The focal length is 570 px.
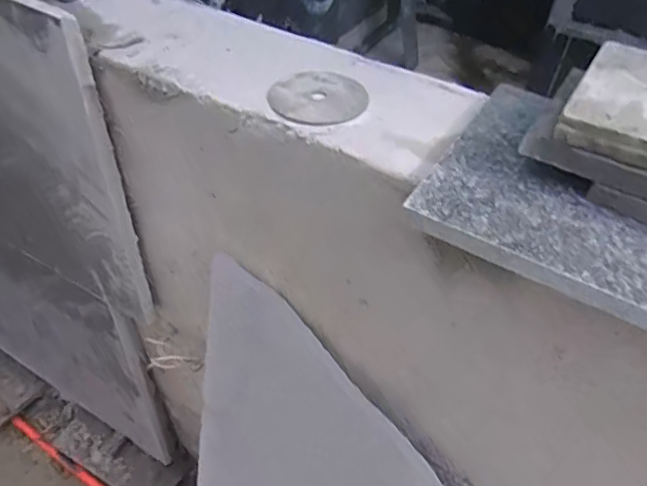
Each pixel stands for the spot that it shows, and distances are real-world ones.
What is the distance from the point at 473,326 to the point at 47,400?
1310 mm

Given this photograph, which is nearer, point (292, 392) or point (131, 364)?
point (292, 392)

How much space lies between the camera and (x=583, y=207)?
0.421 meters

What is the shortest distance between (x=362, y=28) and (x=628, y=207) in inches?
90.80

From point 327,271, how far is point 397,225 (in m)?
0.131

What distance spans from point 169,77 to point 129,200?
0.761 ft

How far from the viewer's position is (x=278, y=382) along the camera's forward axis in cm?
75.5

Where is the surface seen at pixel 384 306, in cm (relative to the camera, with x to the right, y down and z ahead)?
(6.2, 6.4, 58.4)

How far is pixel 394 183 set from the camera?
1.566ft

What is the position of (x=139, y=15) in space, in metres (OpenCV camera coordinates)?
(-0.203, -0.251, 0.632)

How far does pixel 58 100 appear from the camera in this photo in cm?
66.3

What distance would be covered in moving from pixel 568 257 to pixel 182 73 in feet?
1.305

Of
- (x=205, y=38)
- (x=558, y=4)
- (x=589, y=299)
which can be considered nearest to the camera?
(x=589, y=299)

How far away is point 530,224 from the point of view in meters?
0.407

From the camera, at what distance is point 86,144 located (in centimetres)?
69.3

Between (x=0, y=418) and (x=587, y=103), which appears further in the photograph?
(x=0, y=418)

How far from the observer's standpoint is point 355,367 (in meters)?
0.678

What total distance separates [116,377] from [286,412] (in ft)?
1.609

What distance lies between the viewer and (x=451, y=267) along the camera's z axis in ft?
1.635

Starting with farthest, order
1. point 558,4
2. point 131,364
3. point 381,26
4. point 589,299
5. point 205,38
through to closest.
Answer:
point 381,26
point 558,4
point 131,364
point 205,38
point 589,299

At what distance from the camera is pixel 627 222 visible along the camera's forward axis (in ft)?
1.347

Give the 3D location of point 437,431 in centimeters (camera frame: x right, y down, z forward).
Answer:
(13.8, 22.9, 69.4)

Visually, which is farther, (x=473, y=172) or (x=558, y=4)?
(x=558, y=4)
